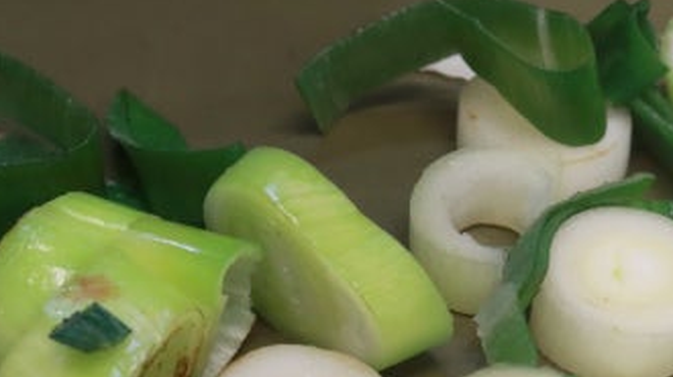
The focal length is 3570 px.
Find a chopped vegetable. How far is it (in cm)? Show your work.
Pixel: (327, 261)
Edge pixels: (227, 170), (423, 351)
Size in pixels = √((423 - 227)² + (351 - 170)²) = 267 px
Real size ≈ 3.4 cm
Depth = focal length × real size / size in pixels = 3570 × 3.4 / 267 = 45.5 cm
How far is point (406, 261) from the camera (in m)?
0.455
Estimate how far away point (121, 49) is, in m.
0.510
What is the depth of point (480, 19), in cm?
48.9
